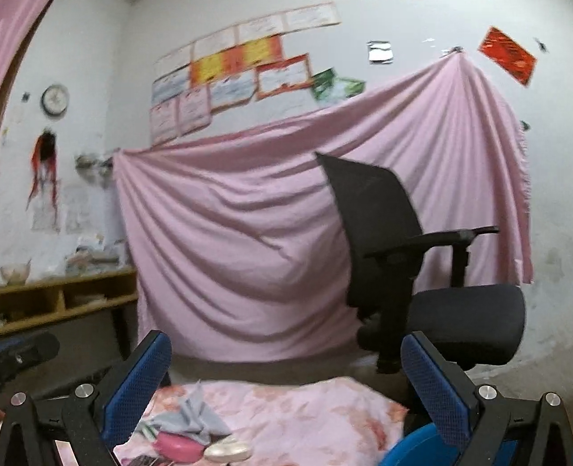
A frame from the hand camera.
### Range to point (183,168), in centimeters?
121.1

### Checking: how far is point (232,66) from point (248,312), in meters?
1.223

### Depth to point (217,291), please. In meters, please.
1.130

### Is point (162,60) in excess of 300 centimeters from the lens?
No.

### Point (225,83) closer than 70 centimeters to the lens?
No.

